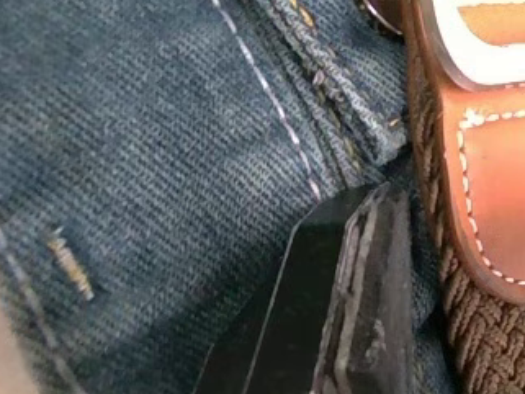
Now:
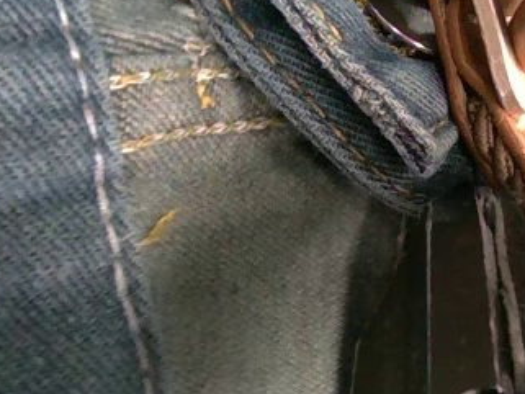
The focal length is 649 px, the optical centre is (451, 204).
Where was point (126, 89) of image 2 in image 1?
moved
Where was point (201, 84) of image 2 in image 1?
moved
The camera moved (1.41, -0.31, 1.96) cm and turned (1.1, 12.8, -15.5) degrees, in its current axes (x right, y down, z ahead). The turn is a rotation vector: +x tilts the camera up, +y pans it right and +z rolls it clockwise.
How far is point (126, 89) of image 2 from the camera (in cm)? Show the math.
Match in image 1: it moved, so can't triangulate
Estimated depth ≈ 7.6 cm
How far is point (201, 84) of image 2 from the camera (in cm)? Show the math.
Match in image 1: it moved, so can't triangulate
Estimated depth ≈ 8.3 cm
